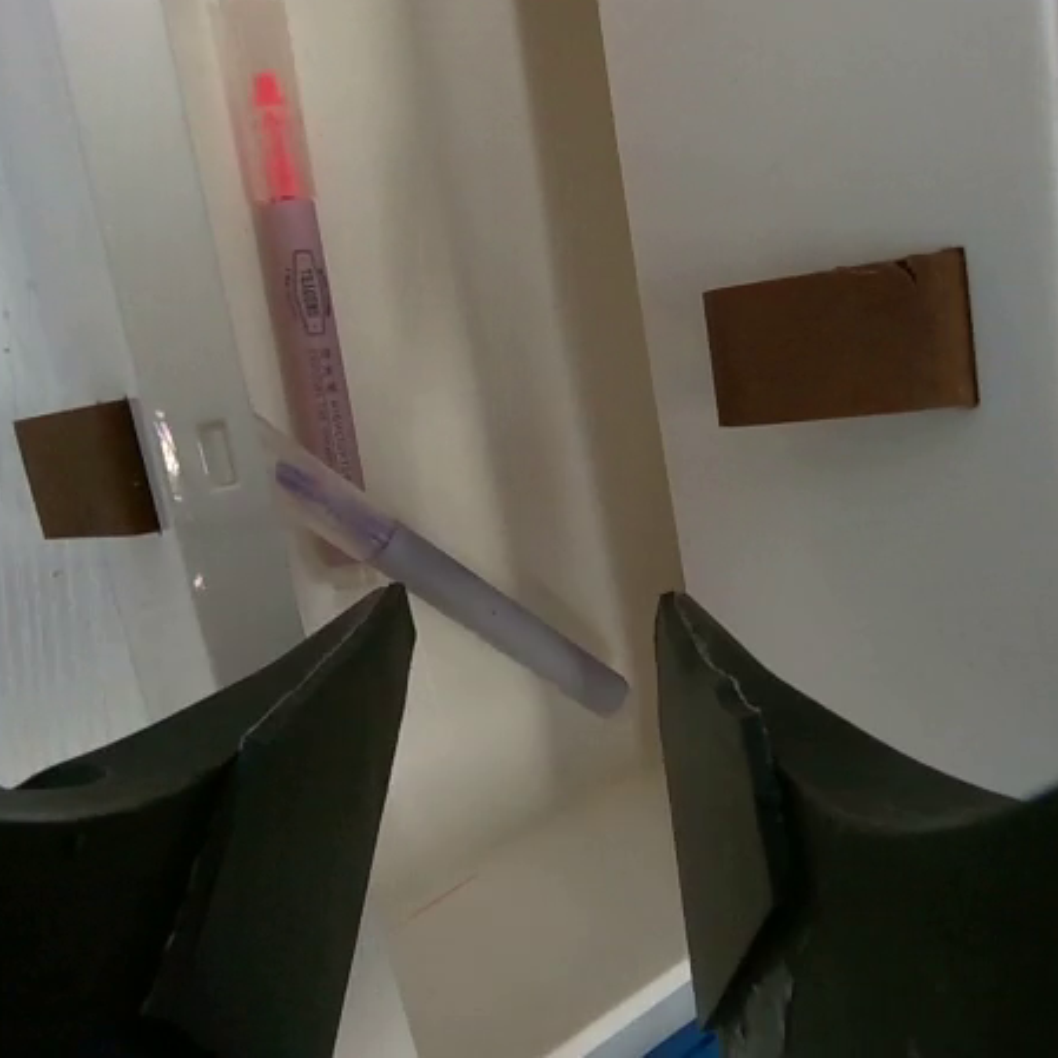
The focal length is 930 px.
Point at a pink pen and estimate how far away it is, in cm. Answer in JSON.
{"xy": [255, 31], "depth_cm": 19.7}
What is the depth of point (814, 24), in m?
0.122
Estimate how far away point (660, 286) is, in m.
0.155
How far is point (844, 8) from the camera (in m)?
0.117
